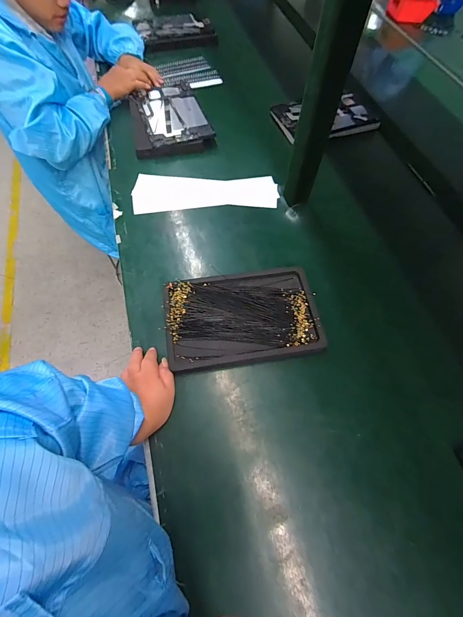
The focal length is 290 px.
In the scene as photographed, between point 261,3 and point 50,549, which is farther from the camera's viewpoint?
point 261,3

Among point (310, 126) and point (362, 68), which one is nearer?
point (310, 126)

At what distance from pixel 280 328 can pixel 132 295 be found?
0.847ft

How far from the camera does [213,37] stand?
91.1 cm

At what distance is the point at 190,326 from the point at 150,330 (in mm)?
72

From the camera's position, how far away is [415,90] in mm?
1545

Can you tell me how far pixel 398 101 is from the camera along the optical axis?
1.633 m

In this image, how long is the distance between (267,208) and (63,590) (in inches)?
23.75

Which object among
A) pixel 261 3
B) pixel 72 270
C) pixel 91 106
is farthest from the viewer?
pixel 261 3

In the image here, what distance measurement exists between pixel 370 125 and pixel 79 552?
959 millimetres

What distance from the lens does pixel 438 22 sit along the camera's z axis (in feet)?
3.542

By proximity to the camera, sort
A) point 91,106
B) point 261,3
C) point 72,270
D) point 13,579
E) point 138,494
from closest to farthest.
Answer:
point 13,579 < point 138,494 < point 91,106 < point 72,270 < point 261,3

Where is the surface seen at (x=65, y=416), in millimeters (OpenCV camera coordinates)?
(-149, 98, 263)

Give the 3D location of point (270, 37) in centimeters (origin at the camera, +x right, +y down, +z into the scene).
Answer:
(21.3, -149.5, 160.4)

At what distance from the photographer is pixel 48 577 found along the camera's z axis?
0.508 ft

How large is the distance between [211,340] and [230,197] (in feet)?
1.087

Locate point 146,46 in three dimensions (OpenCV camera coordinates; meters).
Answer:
(-0.252, -0.775, 0.860)

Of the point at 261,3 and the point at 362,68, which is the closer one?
the point at 362,68

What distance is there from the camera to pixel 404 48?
4.600ft

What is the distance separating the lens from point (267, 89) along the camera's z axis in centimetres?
86.3

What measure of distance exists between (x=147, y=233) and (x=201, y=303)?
203 millimetres

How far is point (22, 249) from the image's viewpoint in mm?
1461

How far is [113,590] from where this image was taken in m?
0.189
